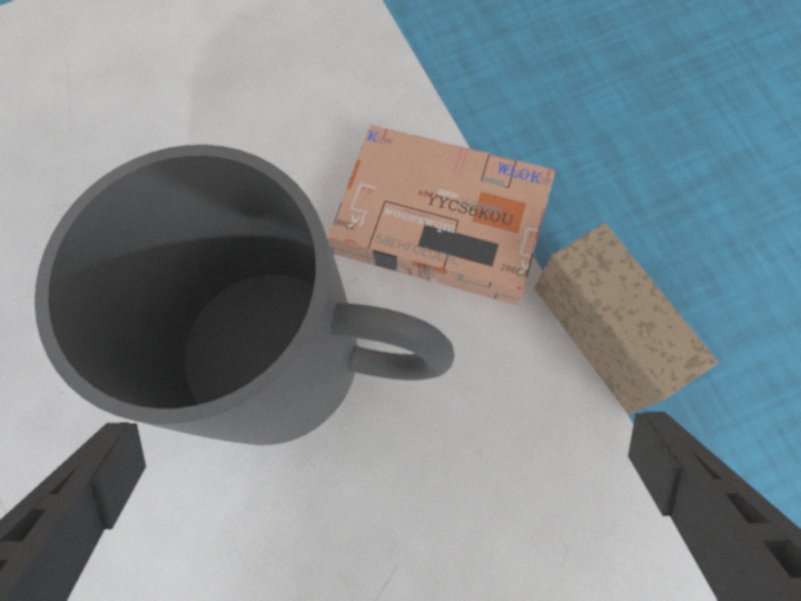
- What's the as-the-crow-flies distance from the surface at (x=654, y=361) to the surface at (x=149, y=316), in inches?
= 7.1
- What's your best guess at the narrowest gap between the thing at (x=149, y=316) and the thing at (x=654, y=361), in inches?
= 2.1
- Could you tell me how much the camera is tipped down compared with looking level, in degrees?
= 72
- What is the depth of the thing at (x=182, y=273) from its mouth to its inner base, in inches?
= 3.7
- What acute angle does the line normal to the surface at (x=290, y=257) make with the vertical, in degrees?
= 88
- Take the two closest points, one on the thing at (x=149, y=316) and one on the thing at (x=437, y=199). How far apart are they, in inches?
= 0.5
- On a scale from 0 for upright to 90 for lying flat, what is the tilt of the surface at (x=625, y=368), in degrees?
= 0
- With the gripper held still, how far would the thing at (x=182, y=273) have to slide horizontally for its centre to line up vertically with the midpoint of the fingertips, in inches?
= 2.9
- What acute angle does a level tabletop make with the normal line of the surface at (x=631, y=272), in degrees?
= 90
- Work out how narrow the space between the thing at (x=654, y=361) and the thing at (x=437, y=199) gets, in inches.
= 0.2
